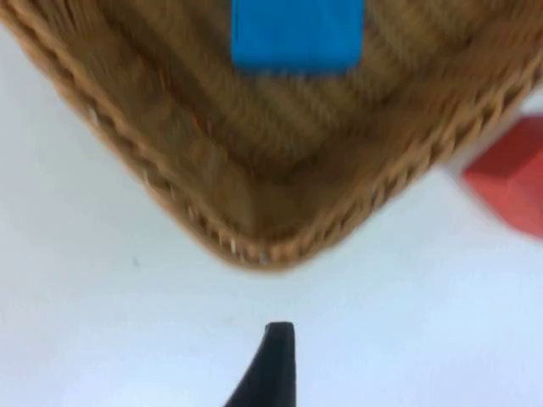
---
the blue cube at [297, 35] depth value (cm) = 19.6
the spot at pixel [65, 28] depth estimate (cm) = 21.2
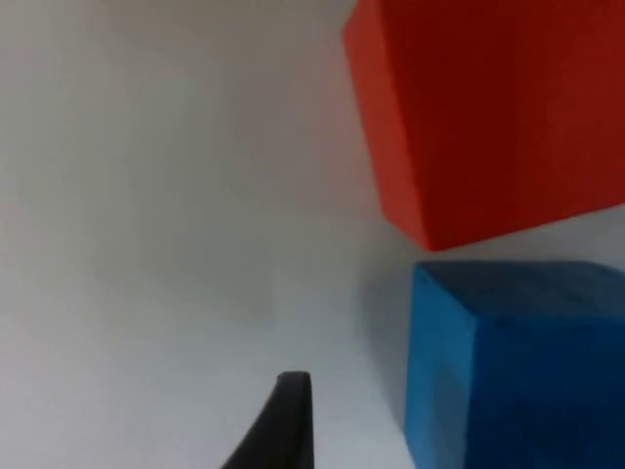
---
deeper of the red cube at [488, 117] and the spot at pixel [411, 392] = spot at pixel [411, 392]
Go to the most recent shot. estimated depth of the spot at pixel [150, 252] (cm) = 14.6
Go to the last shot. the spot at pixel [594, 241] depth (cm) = 15.2
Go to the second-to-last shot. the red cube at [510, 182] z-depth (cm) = 23.0
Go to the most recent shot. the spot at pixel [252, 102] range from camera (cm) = 14.2
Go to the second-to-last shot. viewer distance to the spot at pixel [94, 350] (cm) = 27.7
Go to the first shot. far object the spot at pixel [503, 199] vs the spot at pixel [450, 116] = spot at pixel [503, 199]
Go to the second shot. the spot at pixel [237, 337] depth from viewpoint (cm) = 15.1
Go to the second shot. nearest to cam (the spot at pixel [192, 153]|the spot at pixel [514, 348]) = spot at pixel [514, 348]
